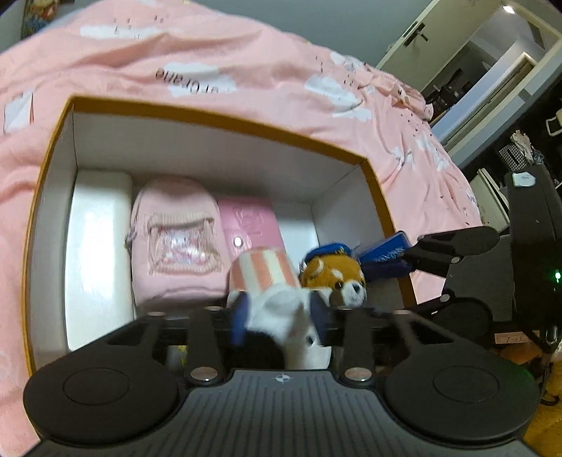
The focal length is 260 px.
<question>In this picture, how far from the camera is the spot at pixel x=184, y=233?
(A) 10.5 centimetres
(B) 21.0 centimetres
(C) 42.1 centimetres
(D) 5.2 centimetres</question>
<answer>(B)</answer>
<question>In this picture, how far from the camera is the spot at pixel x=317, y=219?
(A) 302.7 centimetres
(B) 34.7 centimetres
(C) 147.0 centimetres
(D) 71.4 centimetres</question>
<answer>(B)</answer>
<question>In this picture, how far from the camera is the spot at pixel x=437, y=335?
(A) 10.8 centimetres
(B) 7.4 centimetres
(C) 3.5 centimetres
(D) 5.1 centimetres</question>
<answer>(B)</answer>
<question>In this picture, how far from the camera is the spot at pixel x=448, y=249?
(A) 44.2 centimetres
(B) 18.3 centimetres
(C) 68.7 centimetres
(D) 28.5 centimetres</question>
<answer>(B)</answer>
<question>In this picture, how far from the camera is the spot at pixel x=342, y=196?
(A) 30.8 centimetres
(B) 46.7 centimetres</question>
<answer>(A)</answer>
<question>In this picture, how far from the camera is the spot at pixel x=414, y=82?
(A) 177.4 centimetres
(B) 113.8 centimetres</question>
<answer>(A)</answer>
